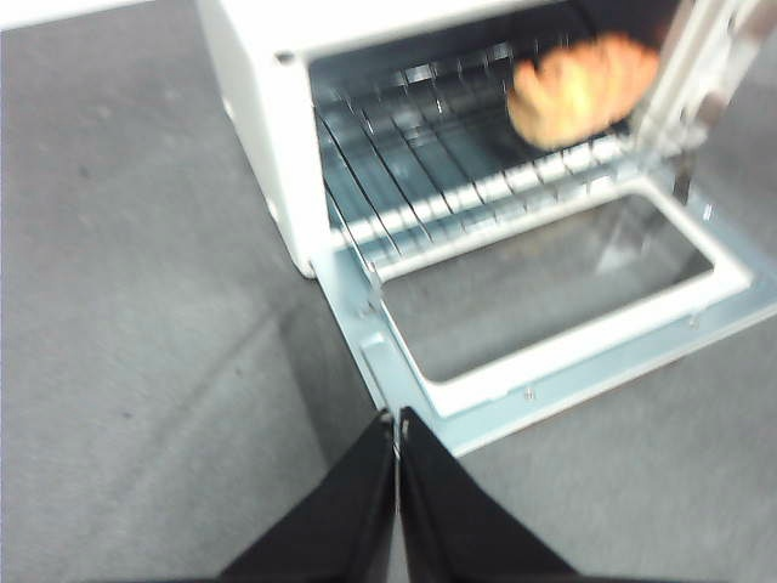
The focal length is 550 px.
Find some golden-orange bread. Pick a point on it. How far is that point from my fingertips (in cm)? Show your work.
Where the fingertips would meet: at (402, 424), depth ≈ 12.3 cm
Golden-orange bread: at (586, 85), depth ≈ 37.2 cm
Ahead = object depth - fingertip depth = 37.2 - 12.3 = 24.9 cm
Right of the fingertips ≈ 12.6 cm
Down from the fingertips ≈ -16.8 cm
Straight-line distance = √(ahead² + right² + down²) = √(24.9² + 12.6² + (-16.8)²) = 32.6 cm
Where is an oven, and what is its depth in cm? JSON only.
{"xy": [505, 278], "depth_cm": 42.0}
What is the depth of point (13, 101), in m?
0.533
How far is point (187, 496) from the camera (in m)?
0.328
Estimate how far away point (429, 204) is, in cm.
39.1
